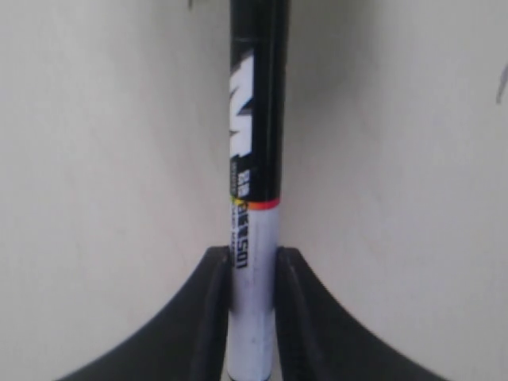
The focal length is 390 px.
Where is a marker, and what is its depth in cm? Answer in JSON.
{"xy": [258, 20], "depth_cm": 8.7}
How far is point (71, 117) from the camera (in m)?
0.133
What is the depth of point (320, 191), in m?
0.136
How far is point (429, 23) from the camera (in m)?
0.124
